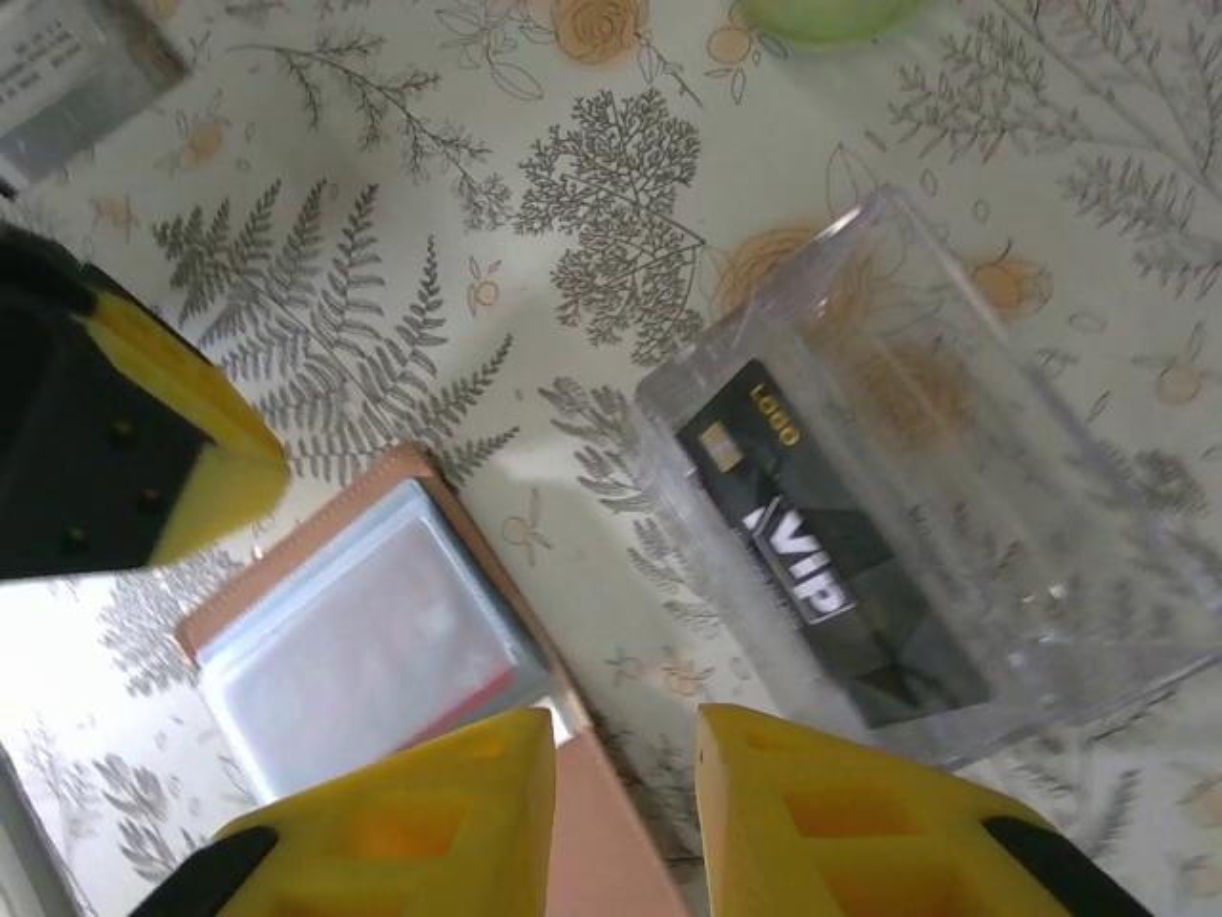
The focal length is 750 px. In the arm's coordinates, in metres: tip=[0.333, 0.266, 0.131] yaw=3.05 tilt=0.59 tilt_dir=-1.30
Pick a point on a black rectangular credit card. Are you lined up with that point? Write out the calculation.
Black rectangular credit card: pixel (871, 629)
Going straight down, the gripper lands at: (716, 629)
Error right in the image ≈ 0.038 m
Error up in the image ≈ 0.004 m
Image right, in the arm's axes = (cos(yaw), sin(yaw)) = (cos(3.05), sin(3.05)) = (-0.996, 0.091)
Image up, in the arm's axes = (-sin(yaw), cos(yaw)) = (-0.091, -0.996)
Move = error right * image right + error up * image up = 0.038 * (-0.996, 0.091) + 0.004 * (-0.091, -0.996) = (-0.038, -0.001) m
New position = tip + move = (0.333, 0.266) + (-0.038, -0.001) = (0.295, 0.265) m
Length of the move = sqrt((-0.038)^2 + (-0.001)^2) = 0.038 m
Lined up (within 0.02 m)? 0.038 >= 0.02, so no
